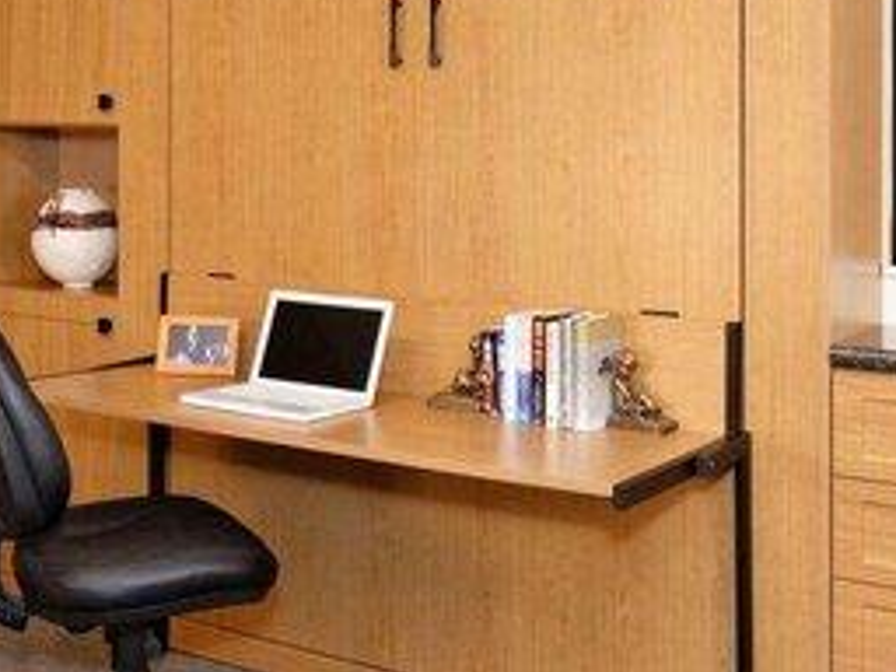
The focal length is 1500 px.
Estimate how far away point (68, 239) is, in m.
3.988
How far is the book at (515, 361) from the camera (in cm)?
298.6
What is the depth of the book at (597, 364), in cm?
290.0
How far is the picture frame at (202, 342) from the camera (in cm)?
351.2
